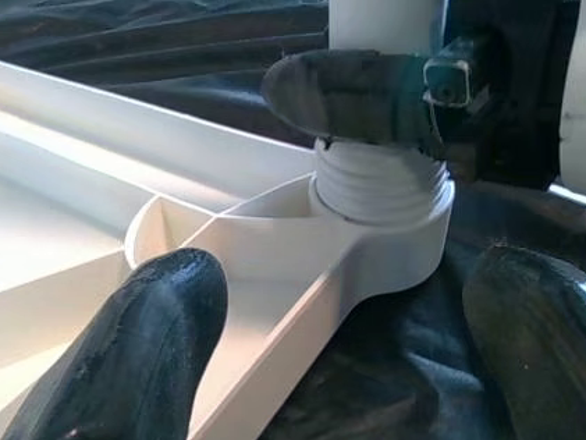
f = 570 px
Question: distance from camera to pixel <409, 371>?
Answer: 18.7 cm

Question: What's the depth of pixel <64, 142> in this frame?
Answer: 31.8 cm

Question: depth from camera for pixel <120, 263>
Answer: 21.3 cm

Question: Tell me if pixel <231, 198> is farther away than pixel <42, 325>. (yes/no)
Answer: Yes

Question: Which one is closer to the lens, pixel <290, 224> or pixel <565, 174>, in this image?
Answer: Pixel <565, 174>

